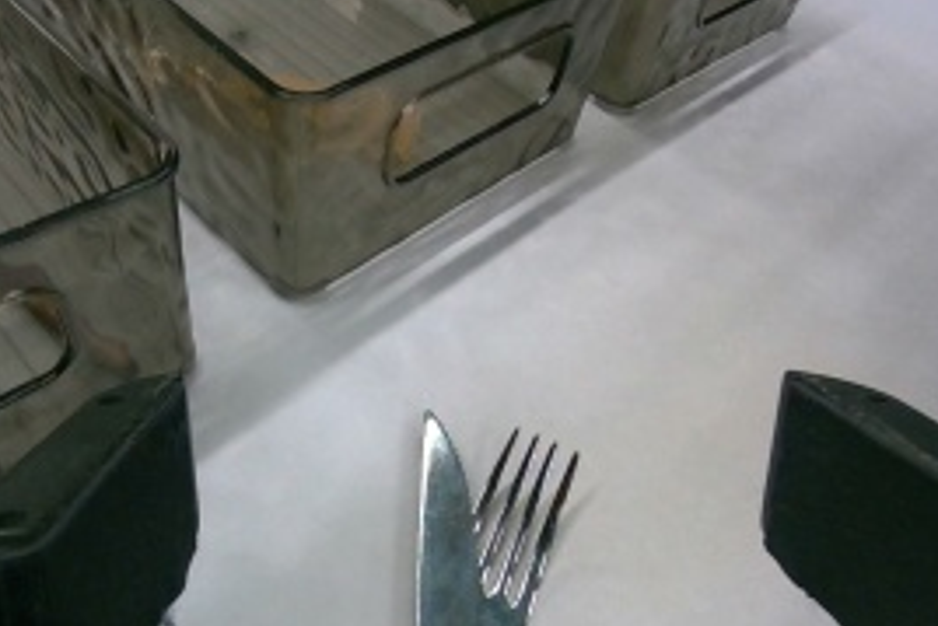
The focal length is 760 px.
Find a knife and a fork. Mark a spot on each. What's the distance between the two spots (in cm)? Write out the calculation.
Knife: at (446, 515), depth ≈ 20.2 cm
Fork: at (512, 571), depth ≈ 19.8 cm
Offset across the image ≈ 2.2 cm
Depth offset = 20.2 - 19.8 = 0.4 cm
Total distance = √(offset across the image² + depth offset²) = √(2.2² + 0.4²) = 2.2 cm
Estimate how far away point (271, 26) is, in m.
0.329
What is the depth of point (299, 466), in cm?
20.9
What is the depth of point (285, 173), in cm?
20.1
